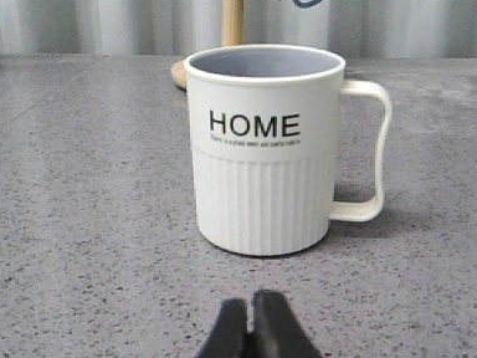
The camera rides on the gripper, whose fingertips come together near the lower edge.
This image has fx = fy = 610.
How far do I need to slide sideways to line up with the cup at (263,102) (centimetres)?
0.5 centimeters right
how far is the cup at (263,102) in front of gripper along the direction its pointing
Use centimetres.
16.8 centimeters
